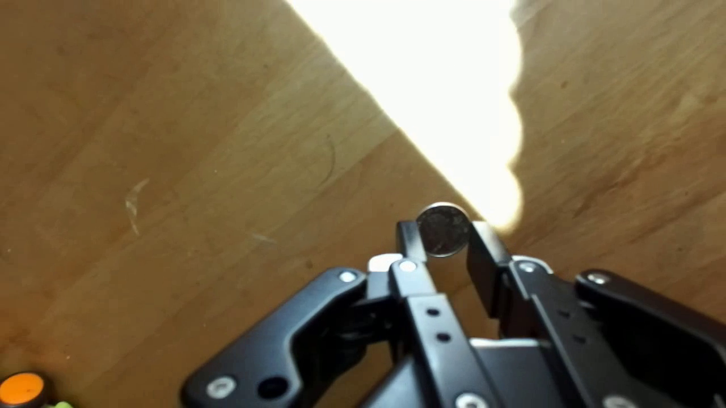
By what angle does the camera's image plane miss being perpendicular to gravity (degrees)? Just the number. 24
